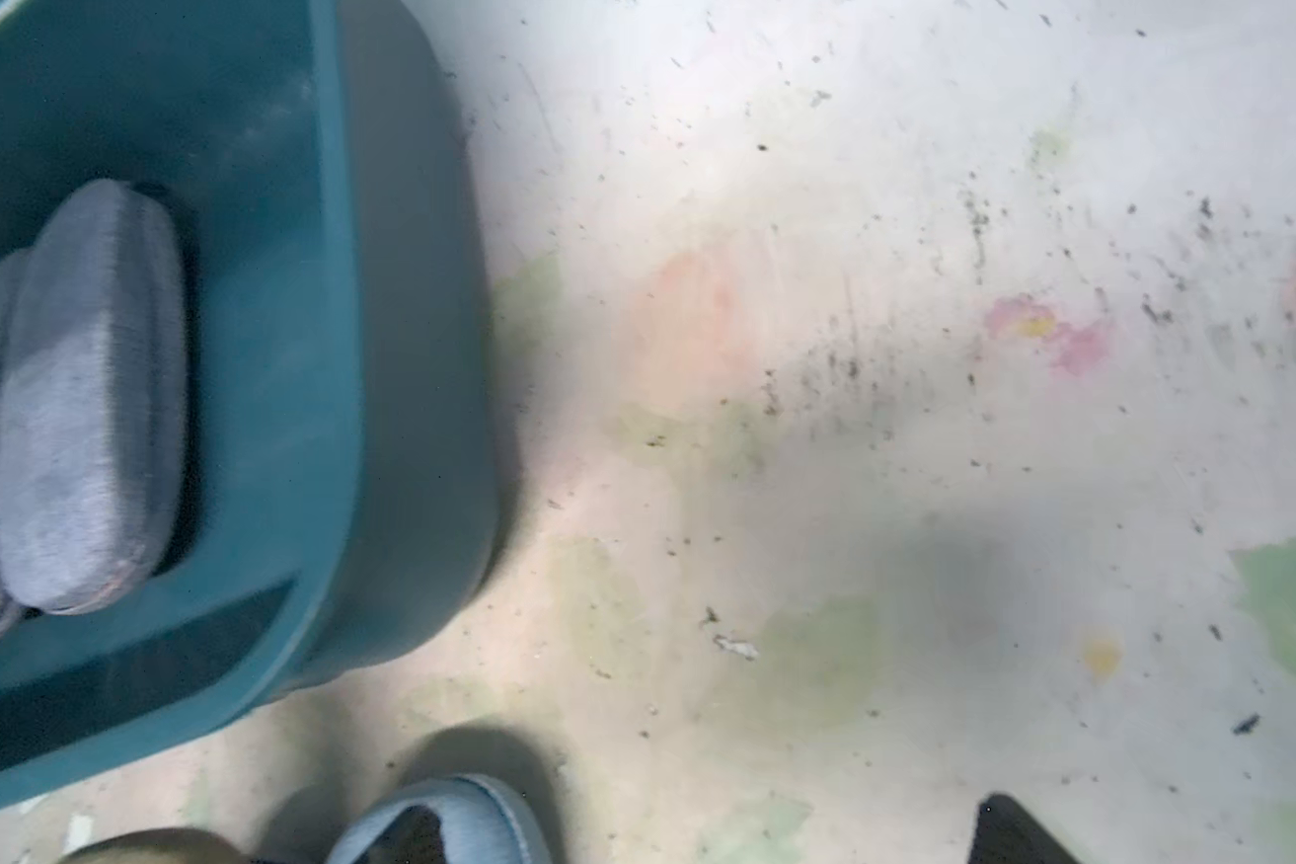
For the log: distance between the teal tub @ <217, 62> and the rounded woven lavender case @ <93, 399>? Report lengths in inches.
approx 5.1 in
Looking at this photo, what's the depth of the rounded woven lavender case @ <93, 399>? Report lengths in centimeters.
23.1 cm or so.
